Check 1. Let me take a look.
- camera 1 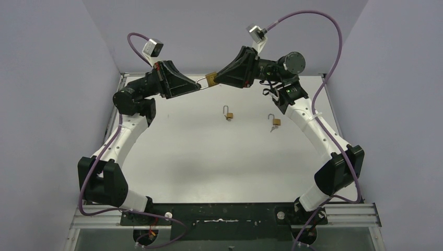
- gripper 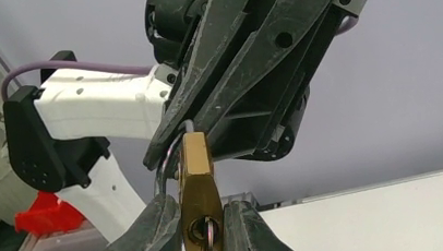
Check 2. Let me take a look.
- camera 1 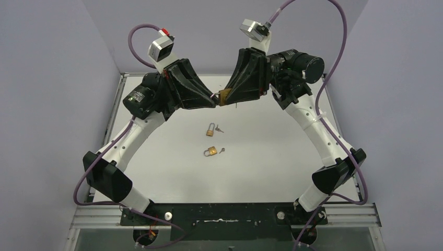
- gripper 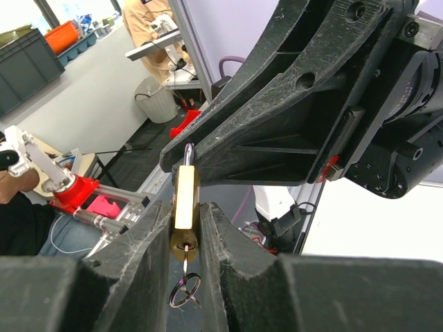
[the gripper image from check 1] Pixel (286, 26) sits nine inches from the camera.
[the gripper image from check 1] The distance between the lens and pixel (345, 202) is thirty-one inches.
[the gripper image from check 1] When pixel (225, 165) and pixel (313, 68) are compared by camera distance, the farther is pixel (225, 165).
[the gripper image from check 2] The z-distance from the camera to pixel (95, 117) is ninety-five inches.
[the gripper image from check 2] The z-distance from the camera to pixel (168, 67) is sixty-two inches.
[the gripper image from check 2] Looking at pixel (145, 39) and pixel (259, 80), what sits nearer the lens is pixel (259, 80).
